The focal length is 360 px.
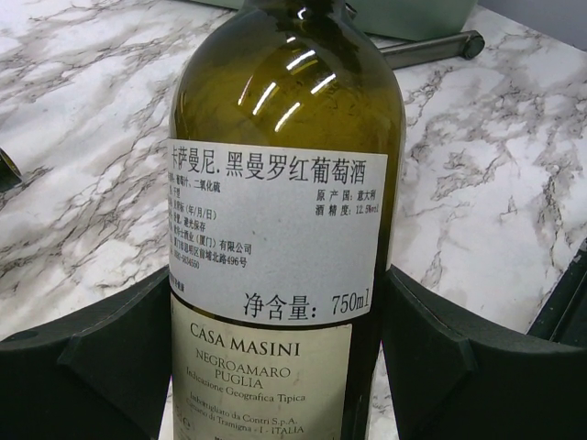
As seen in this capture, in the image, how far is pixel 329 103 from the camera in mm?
91

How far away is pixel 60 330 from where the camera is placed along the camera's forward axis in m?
0.08

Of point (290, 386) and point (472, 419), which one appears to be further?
point (290, 386)

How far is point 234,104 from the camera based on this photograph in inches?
3.56

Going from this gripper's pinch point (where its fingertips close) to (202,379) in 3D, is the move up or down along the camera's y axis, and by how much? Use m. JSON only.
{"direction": "down", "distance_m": 0.026}

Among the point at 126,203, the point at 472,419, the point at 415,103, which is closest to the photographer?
the point at 472,419

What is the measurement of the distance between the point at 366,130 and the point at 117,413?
0.10m

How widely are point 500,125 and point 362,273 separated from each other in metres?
0.35

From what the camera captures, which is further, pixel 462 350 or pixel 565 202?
pixel 565 202

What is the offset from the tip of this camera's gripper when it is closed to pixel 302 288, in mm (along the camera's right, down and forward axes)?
(8, -2, -56)

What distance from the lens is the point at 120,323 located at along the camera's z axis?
0.09m

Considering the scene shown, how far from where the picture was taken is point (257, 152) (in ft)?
0.28

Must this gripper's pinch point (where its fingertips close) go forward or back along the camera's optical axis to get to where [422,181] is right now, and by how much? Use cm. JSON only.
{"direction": "forward", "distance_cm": 17.8}

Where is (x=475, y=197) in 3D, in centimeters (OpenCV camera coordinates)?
(16.0, -2.4, 32.0)

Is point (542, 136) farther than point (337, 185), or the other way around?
point (542, 136)

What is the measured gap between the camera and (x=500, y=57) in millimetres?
433

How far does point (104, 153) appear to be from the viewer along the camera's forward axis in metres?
0.33

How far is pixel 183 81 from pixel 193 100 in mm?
12

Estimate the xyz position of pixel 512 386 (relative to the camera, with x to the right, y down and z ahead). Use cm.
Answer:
(3.2, 2.4, 5.2)

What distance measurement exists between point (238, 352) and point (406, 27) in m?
0.45

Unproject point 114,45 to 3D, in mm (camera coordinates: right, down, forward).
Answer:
(-216, -212, 421)

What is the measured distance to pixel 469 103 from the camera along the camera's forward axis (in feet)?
1.27

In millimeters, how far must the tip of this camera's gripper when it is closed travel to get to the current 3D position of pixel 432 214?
203

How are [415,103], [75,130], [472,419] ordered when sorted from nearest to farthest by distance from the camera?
1. [472,419]
2. [75,130]
3. [415,103]

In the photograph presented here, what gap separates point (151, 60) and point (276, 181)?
1.313ft

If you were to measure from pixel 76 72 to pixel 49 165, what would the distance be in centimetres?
13.5

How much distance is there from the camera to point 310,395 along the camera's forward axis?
0.10m
